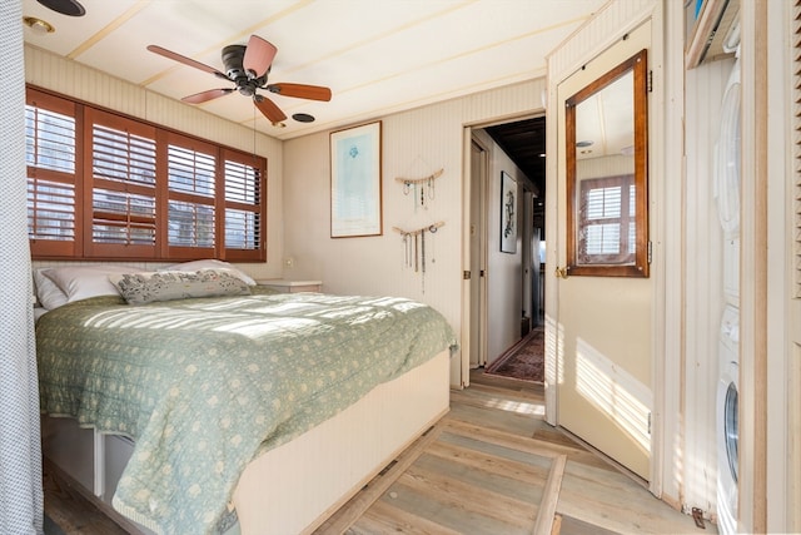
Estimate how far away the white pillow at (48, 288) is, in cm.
222.9
